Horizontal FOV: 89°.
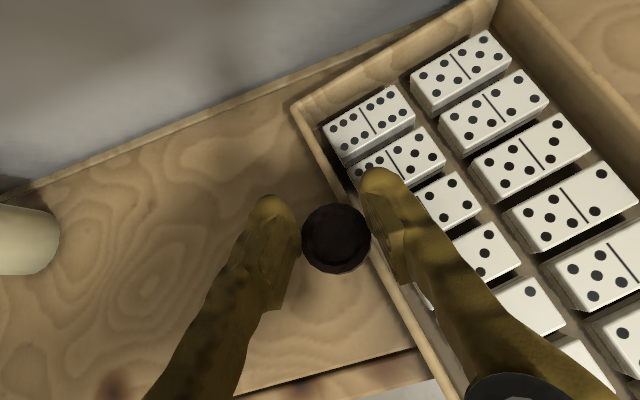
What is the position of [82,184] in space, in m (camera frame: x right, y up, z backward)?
(-0.181, 0.012, -0.247)

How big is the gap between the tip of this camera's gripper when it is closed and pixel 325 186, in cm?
6.9

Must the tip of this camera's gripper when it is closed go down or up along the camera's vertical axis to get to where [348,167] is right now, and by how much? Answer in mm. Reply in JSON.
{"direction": "up", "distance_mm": 25}

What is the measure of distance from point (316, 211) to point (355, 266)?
2.8 cm

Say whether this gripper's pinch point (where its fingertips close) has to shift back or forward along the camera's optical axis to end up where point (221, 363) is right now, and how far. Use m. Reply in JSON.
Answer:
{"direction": "back", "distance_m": 0.053}

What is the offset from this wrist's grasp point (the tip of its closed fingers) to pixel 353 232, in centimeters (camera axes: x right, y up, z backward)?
(1.0, -0.8, 0.2)

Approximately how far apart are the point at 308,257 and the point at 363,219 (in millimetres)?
28

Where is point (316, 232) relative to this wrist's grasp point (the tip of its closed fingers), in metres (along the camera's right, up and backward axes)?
(-0.005, -0.009, -0.001)

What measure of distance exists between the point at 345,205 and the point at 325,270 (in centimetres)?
2.8

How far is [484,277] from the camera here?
15.2 centimetres

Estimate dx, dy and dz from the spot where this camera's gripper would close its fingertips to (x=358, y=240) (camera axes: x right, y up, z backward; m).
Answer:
(0.012, -0.011, 0.003)

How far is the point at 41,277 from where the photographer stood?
0.237 meters

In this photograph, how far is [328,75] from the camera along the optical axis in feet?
0.723

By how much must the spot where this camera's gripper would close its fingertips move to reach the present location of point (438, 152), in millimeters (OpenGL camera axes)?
(58, 30, -34)

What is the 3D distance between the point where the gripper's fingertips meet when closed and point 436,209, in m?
0.062

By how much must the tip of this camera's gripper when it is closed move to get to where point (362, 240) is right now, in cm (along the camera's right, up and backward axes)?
(1.3, -1.1, 0.5)

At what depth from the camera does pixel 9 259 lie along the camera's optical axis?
211 mm

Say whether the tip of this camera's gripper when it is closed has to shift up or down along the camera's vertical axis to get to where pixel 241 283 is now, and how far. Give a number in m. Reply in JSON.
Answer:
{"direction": "down", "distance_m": 0.020}

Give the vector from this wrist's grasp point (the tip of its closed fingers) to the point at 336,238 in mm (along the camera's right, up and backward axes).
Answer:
(3, -11, 3)

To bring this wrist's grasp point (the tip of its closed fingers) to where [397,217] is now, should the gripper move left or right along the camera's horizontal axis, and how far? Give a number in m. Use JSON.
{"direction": "right", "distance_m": 0.020}
